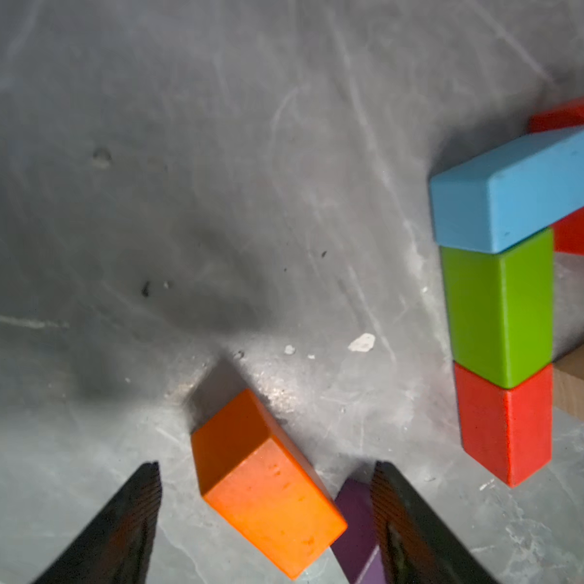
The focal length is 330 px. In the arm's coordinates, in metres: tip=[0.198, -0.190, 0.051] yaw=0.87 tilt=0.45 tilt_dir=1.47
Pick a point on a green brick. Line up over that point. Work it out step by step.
Green brick: pixel (500, 286)
Going straight down, the gripper lands at: (265, 451)
Error right in the image ≈ 0.098 m
Error up in the image ≈ 0.043 m
Image right, in the arm's axes = (cos(yaw), sin(yaw)) = (cos(0.87), sin(0.87)) = (0.645, 0.764)
Image up, in the arm's axes = (-sin(yaw), cos(yaw)) = (-0.764, 0.645)
Move = error right * image right + error up * image up = 0.098 * (0.645, 0.764) + 0.043 * (-0.764, 0.645) = (0.030, 0.103) m
Target = tip + move = (0.198, -0.190) + (0.030, 0.103) = (0.228, -0.087) m
Distance to move = sqrt(0.030^2 + 0.103^2) = 0.107 m
Lined up already (within 0.02 m)? 0.107 >= 0.02, so no
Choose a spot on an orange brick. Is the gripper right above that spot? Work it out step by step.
Orange brick: pixel (263, 487)
Going straight down, the gripper lands at: (265, 451)
Error right in the image ≈ 0.000 m
Error up in the image ≈ -0.012 m
Image right, in the arm's axes = (cos(yaw), sin(yaw)) = (cos(0.87), sin(0.87)) = (0.645, 0.764)
Image up, in the arm's axes = (-sin(yaw), cos(yaw)) = (-0.764, 0.645)
Move = error right * image right + error up * image up = 0.000 * (0.645, 0.764) + (-0.012) * (-0.764, 0.645) = (0.009, -0.008) m
Target = tip + move = (0.198, -0.190) + (0.009, -0.008) = (0.207, -0.198) m
Distance to move = sqrt(0.009^2 + (-0.008)^2) = 0.012 m
Lined up (within 0.02 m)? 0.012 < 0.02, so yes
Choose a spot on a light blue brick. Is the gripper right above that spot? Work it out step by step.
Light blue brick: pixel (519, 187)
Going straight down, the gripper lands at: (265, 451)
Error right in the image ≈ 0.097 m
Error up in the image ≈ 0.078 m
Image right, in the arm's axes = (cos(yaw), sin(yaw)) = (cos(0.87), sin(0.87)) = (0.645, 0.764)
Image up, in the arm's axes = (-sin(yaw), cos(yaw)) = (-0.764, 0.645)
Move = error right * image right + error up * image up = 0.097 * (0.645, 0.764) + 0.078 * (-0.764, 0.645) = (0.003, 0.124) m
Target = tip + move = (0.198, -0.190) + (0.003, 0.124) = (0.201, -0.066) m
Distance to move = sqrt(0.003^2 + 0.124^2) = 0.124 m
Lined up (within 0.02 m)? 0.124 >= 0.02, so no
